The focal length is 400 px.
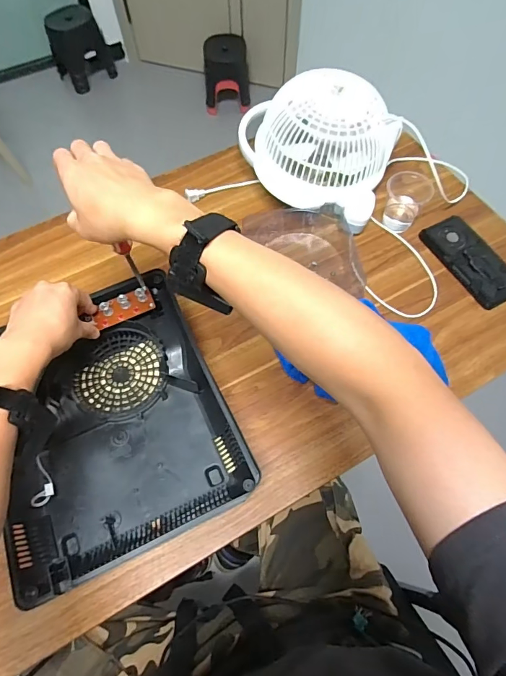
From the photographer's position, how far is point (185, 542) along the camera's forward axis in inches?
18.53

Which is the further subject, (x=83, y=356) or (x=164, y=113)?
(x=164, y=113)

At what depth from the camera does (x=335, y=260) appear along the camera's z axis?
26.01 inches

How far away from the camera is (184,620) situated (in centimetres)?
60.0

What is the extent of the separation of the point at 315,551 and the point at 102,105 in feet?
7.972

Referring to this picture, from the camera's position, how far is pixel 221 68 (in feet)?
6.385

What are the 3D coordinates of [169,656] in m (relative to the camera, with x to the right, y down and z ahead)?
(-0.119, 0.452, 0.562)

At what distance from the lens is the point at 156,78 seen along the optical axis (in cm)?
223.8

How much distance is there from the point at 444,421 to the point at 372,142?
53.2cm

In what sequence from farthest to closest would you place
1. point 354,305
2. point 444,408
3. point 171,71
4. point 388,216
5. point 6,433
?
1. point 171,71
2. point 388,216
3. point 6,433
4. point 354,305
5. point 444,408

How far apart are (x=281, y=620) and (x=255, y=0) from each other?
2385 mm

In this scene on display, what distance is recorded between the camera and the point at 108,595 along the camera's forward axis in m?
0.449

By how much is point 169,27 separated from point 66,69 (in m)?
0.572

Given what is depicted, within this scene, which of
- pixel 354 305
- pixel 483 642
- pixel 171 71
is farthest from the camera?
pixel 171 71

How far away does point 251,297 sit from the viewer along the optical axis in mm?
316

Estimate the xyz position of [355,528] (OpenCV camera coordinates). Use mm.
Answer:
(169, 313, 657)

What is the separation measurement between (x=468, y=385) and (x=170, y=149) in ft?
7.101

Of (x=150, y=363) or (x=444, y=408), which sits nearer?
(x=444, y=408)

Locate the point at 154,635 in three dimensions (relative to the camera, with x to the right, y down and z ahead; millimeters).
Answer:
(-146, 442, 589)

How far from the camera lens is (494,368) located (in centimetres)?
57.6

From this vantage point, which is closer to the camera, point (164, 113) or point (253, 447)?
point (253, 447)

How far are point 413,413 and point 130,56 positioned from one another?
2.693 metres

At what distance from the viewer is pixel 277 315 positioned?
308 millimetres
